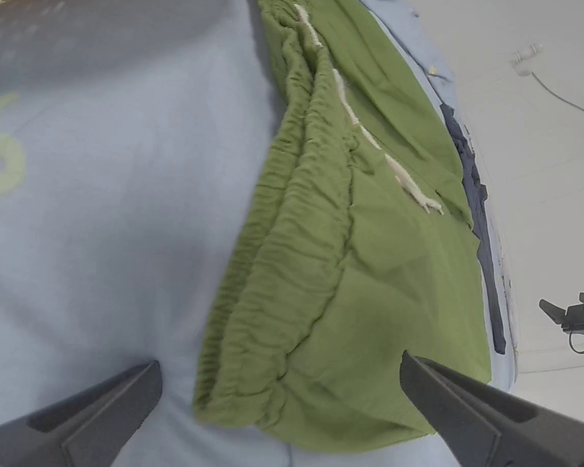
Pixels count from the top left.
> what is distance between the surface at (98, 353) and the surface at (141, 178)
59 mm
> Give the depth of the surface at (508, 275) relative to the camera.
830 mm
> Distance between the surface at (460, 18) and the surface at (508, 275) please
1544 mm
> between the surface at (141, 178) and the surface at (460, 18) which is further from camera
The surface at (460, 18)
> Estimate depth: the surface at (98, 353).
61 mm
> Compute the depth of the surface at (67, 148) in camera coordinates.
66 mm
